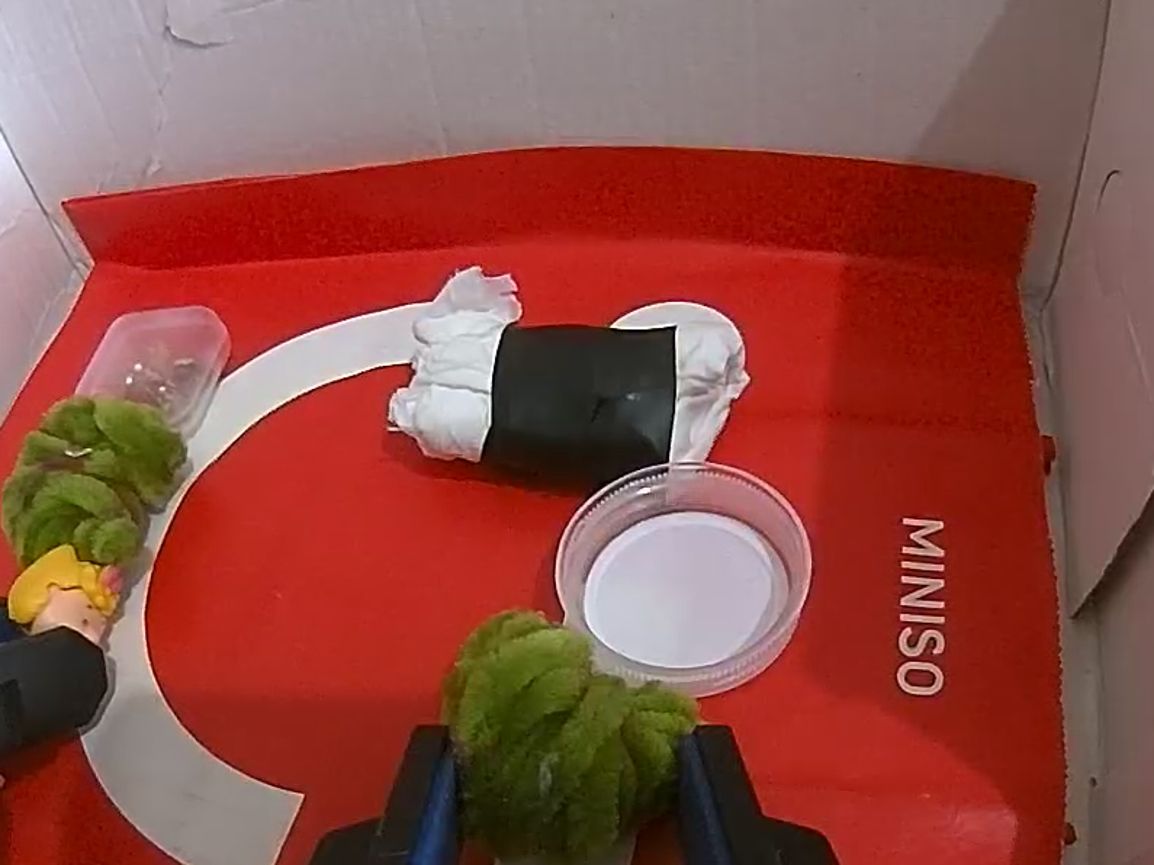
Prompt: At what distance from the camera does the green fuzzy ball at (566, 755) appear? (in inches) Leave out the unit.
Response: 4.5

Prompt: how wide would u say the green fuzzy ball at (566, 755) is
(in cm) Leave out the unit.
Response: 3.4

